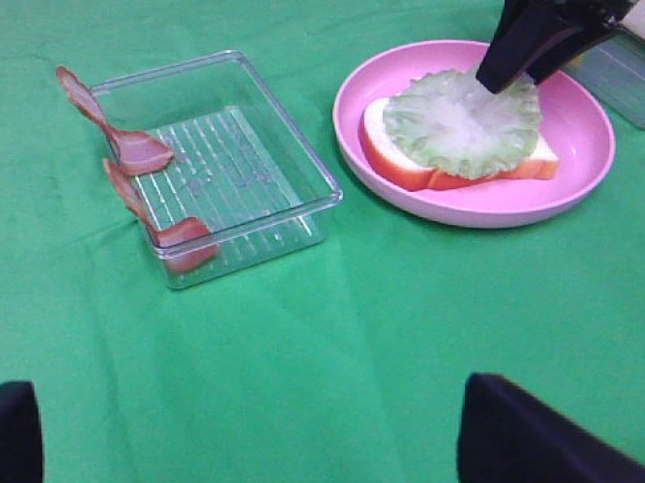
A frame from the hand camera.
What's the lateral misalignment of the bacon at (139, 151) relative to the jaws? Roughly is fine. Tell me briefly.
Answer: 82 millimetres left, roughly.
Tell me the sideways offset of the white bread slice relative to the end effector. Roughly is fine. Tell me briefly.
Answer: About 110 millimetres right.
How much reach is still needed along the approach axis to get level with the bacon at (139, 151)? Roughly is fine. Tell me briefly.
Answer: About 426 millimetres, forward only.
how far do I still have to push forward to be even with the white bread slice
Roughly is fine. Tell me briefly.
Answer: Looks like 388 millimetres.
